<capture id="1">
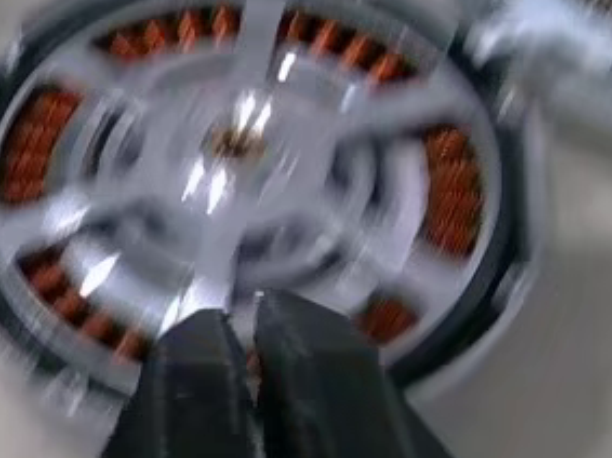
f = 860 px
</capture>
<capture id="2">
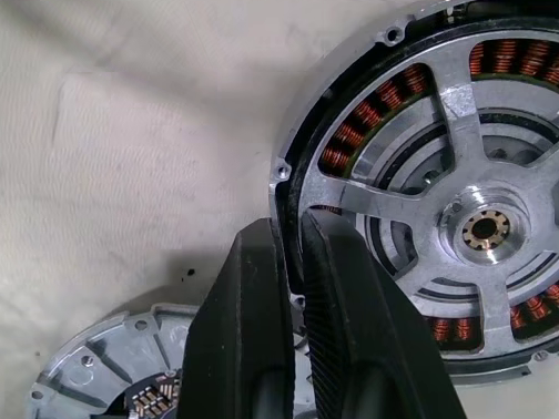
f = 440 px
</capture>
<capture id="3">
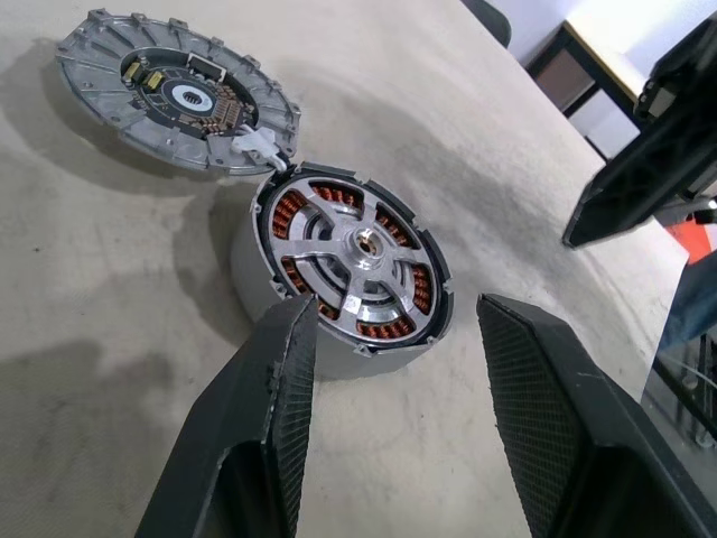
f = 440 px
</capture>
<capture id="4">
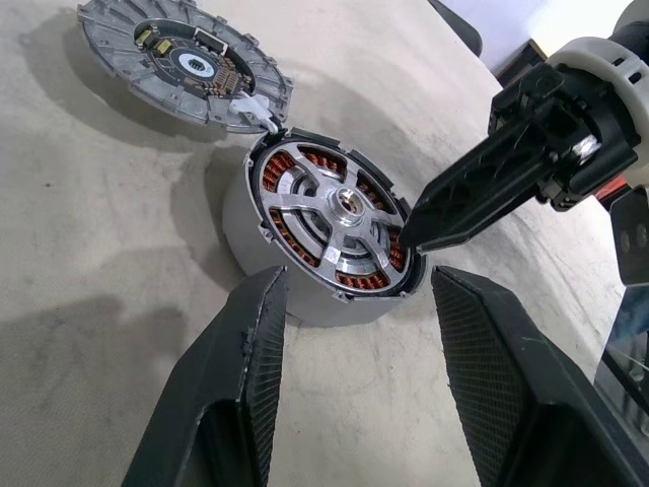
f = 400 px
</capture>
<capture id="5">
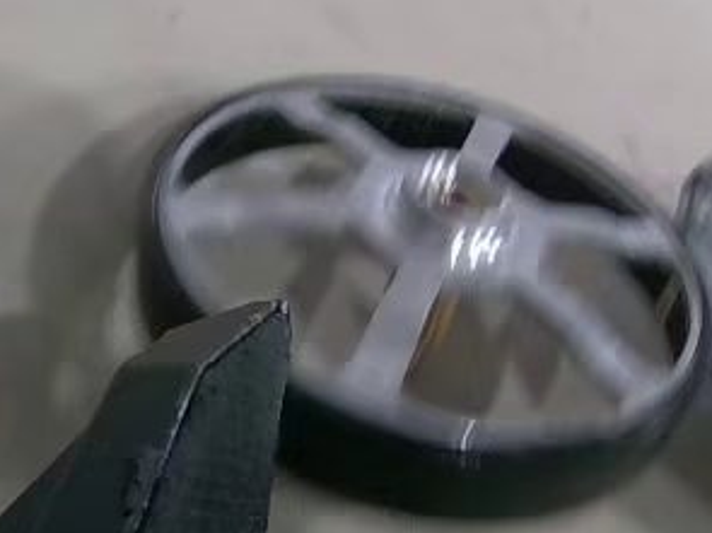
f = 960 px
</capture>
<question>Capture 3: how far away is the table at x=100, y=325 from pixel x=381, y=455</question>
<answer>9.6 cm</answer>
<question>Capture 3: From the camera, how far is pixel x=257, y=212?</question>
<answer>15.1 cm</answer>
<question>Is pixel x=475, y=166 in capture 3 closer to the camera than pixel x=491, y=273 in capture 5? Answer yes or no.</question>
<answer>No</answer>
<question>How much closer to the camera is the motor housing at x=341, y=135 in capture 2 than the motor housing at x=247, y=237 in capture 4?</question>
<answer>2.9 cm</answer>
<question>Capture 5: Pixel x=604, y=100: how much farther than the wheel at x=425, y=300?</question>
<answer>10.3 cm</answer>
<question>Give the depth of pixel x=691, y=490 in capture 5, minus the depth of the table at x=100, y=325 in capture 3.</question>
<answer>3.9 cm</answer>
